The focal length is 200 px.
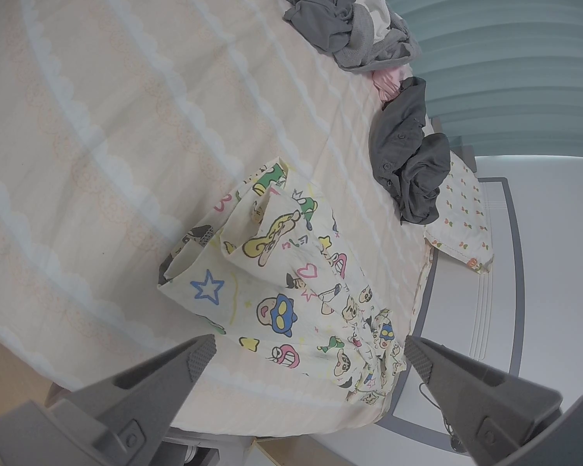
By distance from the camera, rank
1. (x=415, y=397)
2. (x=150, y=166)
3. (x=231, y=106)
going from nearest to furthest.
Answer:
1. (x=150, y=166)
2. (x=231, y=106)
3. (x=415, y=397)

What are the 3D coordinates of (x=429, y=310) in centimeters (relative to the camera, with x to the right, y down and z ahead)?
(60.4, 34.4, 73.2)

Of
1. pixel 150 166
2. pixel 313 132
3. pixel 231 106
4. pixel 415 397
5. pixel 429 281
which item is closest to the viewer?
pixel 150 166

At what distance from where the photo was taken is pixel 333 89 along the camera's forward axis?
28.4 cm

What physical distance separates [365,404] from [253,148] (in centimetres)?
62.3

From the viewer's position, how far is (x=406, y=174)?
14.93 inches

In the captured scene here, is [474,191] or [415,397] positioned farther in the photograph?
[474,191]

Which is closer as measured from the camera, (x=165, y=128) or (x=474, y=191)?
(x=165, y=128)

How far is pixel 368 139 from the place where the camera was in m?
0.366

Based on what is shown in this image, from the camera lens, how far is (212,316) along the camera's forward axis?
0.465 ft

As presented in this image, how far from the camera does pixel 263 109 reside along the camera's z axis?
19.8 cm

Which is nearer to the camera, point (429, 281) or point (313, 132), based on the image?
point (313, 132)

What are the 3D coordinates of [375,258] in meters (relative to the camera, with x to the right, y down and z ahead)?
(0.166, 0.051, 0.380)

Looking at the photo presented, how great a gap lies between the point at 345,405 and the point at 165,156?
1.689 feet

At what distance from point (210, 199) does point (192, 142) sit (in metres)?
0.050

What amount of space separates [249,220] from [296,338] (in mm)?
136

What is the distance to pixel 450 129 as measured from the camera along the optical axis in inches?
45.58

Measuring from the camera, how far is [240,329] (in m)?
0.163

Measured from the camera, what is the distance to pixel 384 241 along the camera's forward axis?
1.353 ft

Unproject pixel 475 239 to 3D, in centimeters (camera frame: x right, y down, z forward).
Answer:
(79.4, 2.0, 66.5)

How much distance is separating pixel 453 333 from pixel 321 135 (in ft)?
2.910

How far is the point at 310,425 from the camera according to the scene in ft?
0.866

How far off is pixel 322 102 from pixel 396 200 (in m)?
0.309
